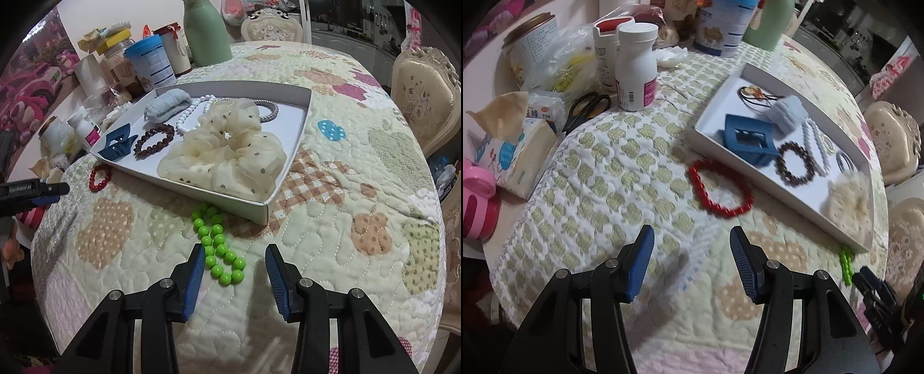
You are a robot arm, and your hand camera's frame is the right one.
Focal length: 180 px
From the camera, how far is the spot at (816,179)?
From the lens, the spot at (816,179) is about 218 mm away.

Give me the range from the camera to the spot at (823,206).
Measured from the camera, the spot at (823,206) is 206 mm away.

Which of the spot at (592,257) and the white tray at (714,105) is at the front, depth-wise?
Comparing how far the spot at (592,257) and the white tray at (714,105) are from the camera, the nearer is the spot at (592,257).

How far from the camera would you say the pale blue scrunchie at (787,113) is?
The depth of the pale blue scrunchie at (787,113) is 202 mm.

